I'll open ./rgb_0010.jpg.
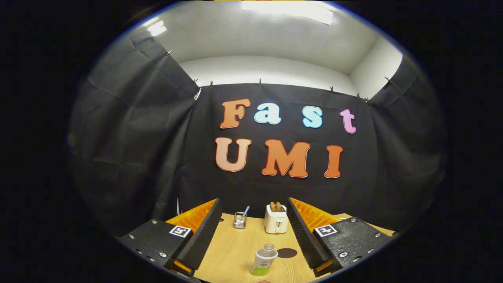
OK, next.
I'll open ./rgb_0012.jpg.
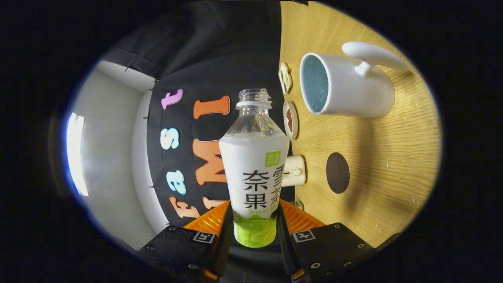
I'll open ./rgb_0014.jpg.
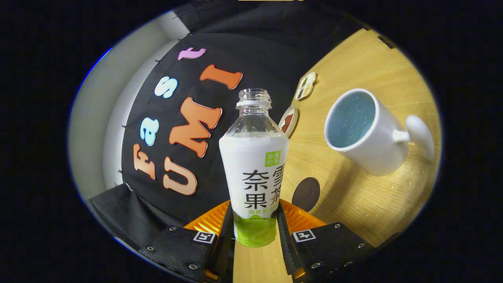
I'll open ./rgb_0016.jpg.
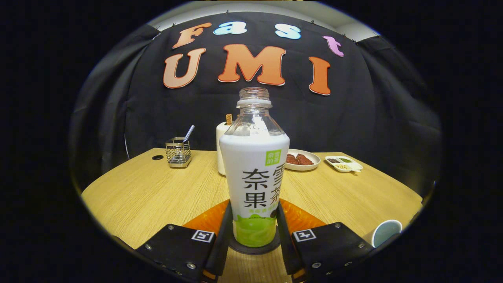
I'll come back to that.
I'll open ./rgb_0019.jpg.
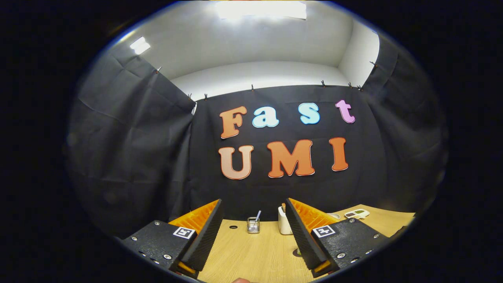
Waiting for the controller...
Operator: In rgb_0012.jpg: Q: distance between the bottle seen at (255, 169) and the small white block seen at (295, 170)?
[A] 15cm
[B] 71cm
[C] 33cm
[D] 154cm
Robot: C
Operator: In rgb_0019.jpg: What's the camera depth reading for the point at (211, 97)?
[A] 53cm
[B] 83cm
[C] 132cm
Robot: C
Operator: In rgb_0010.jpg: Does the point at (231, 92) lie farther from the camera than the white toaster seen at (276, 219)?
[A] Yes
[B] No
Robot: A
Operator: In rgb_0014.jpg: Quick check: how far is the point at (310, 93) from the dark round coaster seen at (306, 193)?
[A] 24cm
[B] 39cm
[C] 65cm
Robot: B
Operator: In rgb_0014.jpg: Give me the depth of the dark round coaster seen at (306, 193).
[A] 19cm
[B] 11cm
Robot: A
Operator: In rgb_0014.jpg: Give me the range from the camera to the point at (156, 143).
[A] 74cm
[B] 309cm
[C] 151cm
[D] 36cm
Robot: A
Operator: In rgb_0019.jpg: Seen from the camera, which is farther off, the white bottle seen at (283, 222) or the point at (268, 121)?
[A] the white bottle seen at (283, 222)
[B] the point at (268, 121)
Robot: B
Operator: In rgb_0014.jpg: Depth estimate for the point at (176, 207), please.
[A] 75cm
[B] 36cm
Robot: A
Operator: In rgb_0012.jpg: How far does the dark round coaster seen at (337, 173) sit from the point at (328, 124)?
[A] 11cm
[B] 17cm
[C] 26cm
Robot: A
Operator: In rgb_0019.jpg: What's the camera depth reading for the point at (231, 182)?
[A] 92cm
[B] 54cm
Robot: A
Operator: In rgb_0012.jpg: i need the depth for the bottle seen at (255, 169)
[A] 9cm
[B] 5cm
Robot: A
